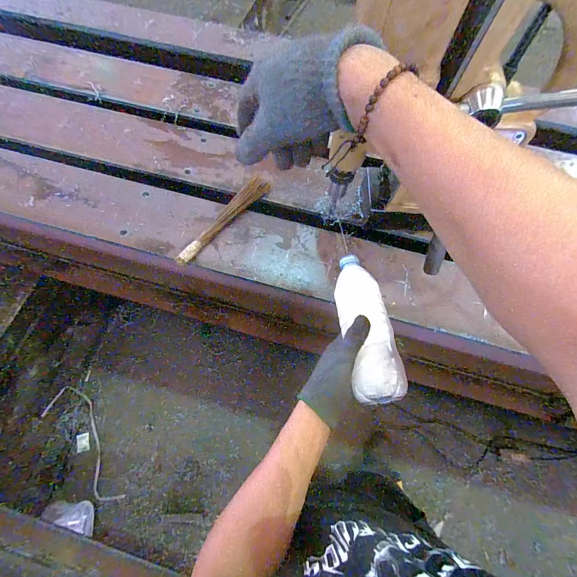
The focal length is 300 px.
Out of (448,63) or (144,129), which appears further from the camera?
(144,129)

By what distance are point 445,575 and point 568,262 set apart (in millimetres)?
266

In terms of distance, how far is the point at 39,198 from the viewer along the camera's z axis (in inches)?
23.58

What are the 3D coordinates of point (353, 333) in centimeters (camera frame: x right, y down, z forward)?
(8.7, 6.1, 41.1)

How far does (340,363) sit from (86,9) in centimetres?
120.3

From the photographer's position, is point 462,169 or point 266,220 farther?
point 266,220

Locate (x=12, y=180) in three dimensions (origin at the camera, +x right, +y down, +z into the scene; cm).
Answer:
(-56.5, -22.2, 60.8)

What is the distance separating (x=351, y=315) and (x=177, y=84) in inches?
28.75

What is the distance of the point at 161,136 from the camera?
2.286ft

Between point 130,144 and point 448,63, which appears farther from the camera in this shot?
point 130,144

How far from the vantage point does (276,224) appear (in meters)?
0.62

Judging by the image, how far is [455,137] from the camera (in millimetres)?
181

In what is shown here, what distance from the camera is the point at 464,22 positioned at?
0.991 ft

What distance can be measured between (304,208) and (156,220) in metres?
0.30

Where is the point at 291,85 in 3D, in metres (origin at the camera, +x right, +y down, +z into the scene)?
(0.002, -0.146, 0.217)

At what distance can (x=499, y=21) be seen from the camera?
0.950 feet

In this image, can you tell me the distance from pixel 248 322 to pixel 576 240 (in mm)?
509

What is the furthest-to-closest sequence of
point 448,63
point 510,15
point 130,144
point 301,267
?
point 130,144, point 301,267, point 448,63, point 510,15

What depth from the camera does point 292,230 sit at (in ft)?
2.02

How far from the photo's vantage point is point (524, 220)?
16.7 cm

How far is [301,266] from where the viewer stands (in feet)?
1.92

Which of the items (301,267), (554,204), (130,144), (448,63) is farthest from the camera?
(130,144)

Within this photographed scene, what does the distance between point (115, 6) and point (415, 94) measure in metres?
1.12
